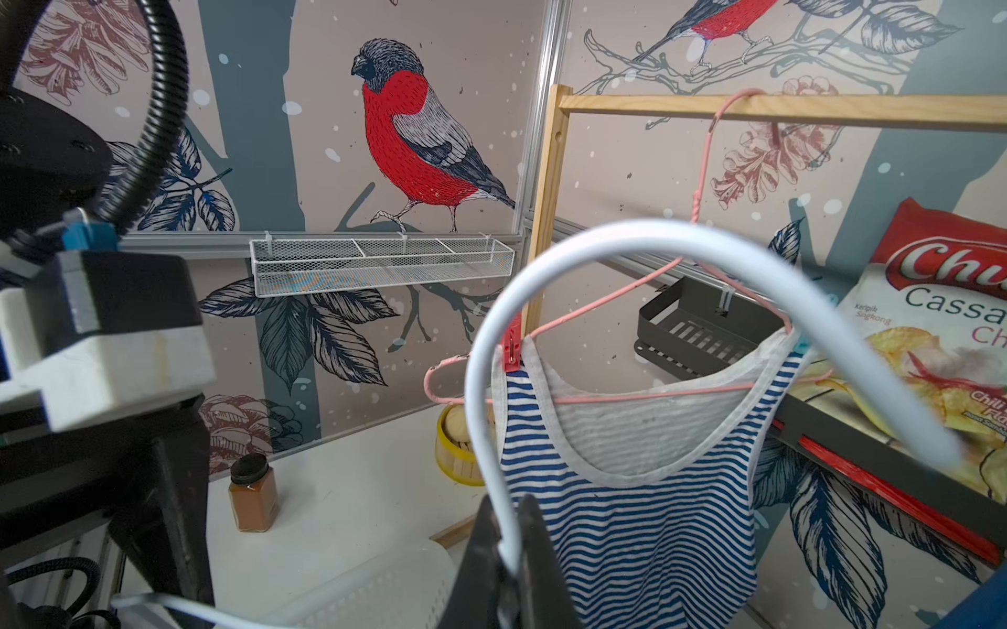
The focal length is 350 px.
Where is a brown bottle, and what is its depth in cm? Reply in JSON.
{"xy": [253, 479], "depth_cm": 48.9}
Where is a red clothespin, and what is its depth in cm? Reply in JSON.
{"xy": [512, 363], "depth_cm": 26.3}
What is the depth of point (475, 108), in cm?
68.5
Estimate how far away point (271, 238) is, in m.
0.527
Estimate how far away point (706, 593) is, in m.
0.409
